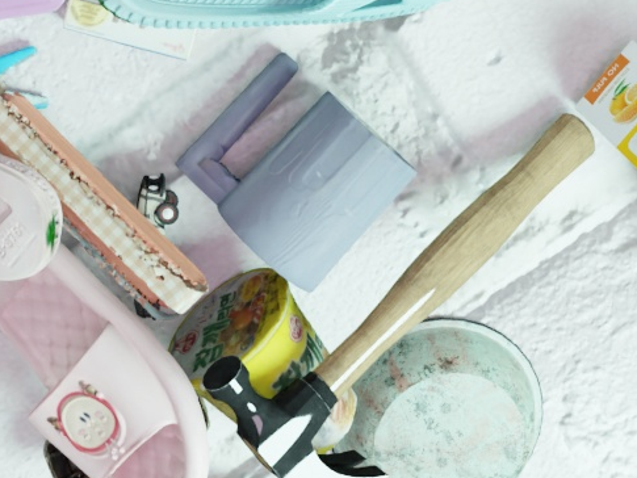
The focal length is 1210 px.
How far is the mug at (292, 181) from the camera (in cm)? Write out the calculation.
Opposite edges: (224, 110), (363, 234)
Real size: about 12.0 cm
Apparent size = sqrt((363 - 224)^2 + (234 - 110)^2) = 186 px
Distance from the camera = focal length * real size / apparent size = 1210 * 12.0 / 186 = 78.1 cm
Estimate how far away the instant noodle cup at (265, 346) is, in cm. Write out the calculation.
Opposite edges: (218, 285), (324, 451)
Real size: about 13.1 cm
Apparent size = sqrt((324 - 218)^2 + (451 - 285)^2) = 197 px
Distance from the camera = focal length * real size / apparent size = 1210 * 13.1 / 197 = 80.5 cm
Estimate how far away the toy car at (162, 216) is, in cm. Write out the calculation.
Opposite edges: (158, 173), (155, 320)
Real size: about 9.6 cm
Apparent size = sqrt((158 - 155)^2 + (320 - 173)^2) = 147 px
Distance from the camera = focal length * real size / apparent size = 1210 * 9.6 / 147 = 79.0 cm
